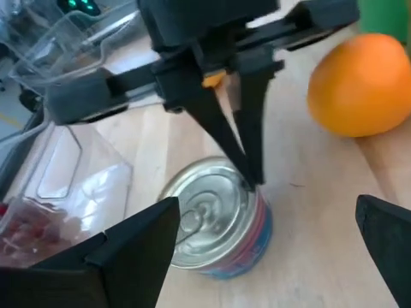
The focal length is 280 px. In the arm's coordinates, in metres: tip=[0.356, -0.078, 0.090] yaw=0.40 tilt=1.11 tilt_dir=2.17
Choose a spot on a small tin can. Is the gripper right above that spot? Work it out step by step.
Small tin can: at (214, 218)
Spot straight below the gripper: (315, 278)
Gap right in the image: about -0.052 m
Gap up in the image: about 0.032 m
Image right, in the arm's axes = (cos(yaw), sin(yaw)) = (cos(0.40), sin(0.40)) = (0.921, 0.389)
Image up, in the arm's axes = (-sin(yaw), cos(yaw)) = (-0.389, 0.921)
Move = gap right * image right + gap up * image up = -0.052 * (0.921, 0.389) + 0.032 * (-0.389, 0.921) = (-0.060, 0.009) m
Goal = tip + move = (0.356, -0.078) + (-0.060, 0.009) = (0.296, -0.069) m
Length of the move = sqrt((-0.060)^2 + 0.009^2) = 0.061 m
Lined up (within 0.02 m)? 0.061 >= 0.02, so no
